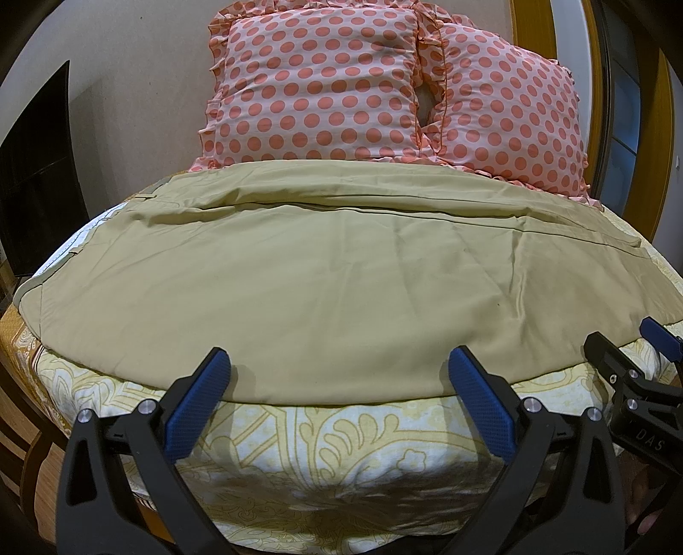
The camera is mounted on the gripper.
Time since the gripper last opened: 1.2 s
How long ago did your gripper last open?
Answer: 1.2 seconds ago
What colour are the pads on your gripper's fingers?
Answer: The pads on my gripper's fingers are blue.
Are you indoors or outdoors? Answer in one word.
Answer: Indoors
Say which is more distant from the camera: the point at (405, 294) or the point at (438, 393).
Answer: The point at (405, 294).
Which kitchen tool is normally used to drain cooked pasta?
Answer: A colander
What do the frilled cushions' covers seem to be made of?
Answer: Fabric
